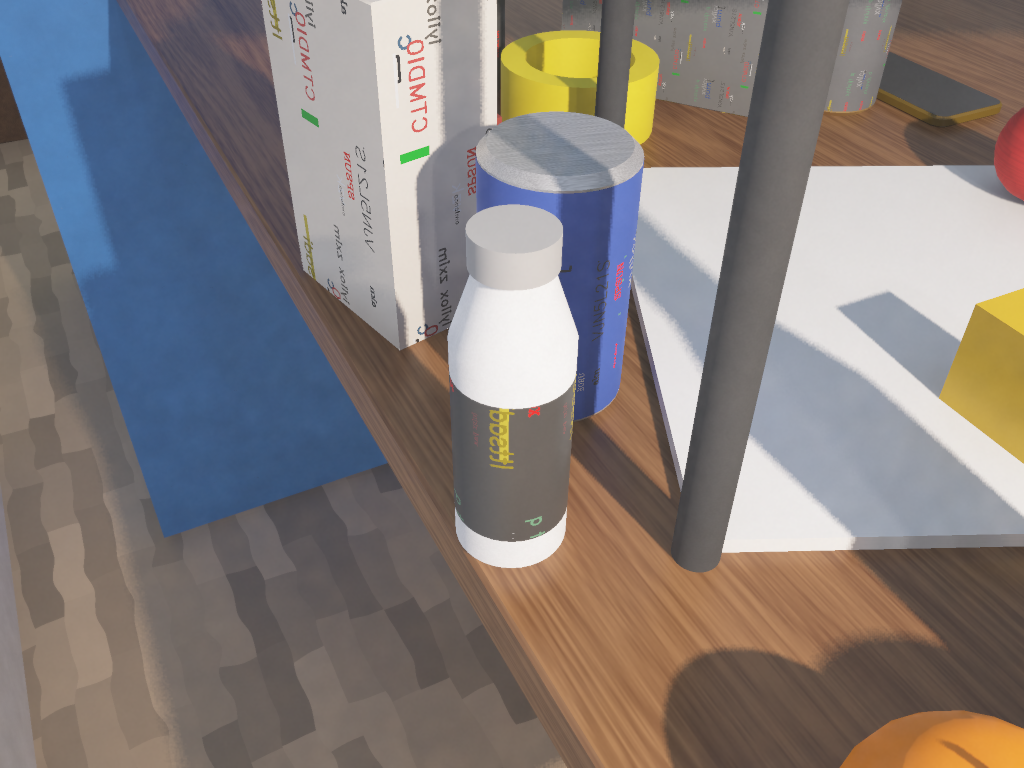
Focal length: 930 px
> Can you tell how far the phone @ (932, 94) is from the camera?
About 69.6 centimetres.
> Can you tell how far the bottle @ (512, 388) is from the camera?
About 29.8 centimetres.
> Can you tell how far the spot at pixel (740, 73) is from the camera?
About 66.3 centimetres.
